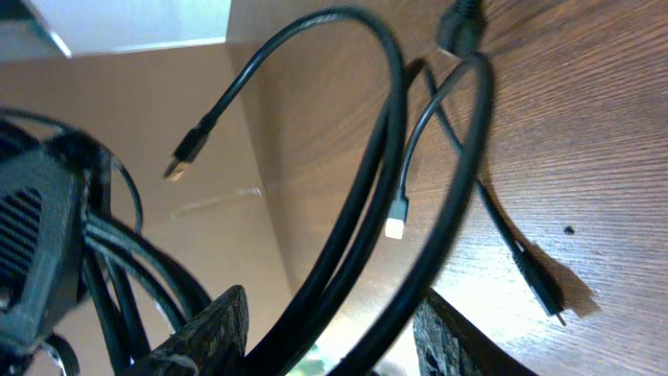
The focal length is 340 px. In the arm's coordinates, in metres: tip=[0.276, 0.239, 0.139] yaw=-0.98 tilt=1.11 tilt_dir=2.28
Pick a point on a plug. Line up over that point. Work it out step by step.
Plug: pixel (398, 214)
Going straight down, the gripper lands at: (634, 188)
Error right in the picture ~ -0.156 m
Error up in the picture ~ -0.113 m
Picture right, in the arm's axes = (cos(yaw), sin(yaw)) = (cos(-0.98), sin(-0.98)) = (0.557, -0.830)
Picture up, in the arm's axes = (-sin(yaw), cos(yaw)) = (0.830, 0.557)
Move = error right * picture right + error up * picture up = -0.156 * (0.557, -0.830) + (-0.113) * (0.830, 0.557) = (-0.181, 0.067) m
Target = tip + move = (0.276, 0.239) + (-0.181, 0.067) = (0.095, 0.306) m
Distance to move = sqrt((-0.181)**2 + 0.067**2) = 0.193 m
Already lined up (within 0.02 m)? 0.193 >= 0.02, so no
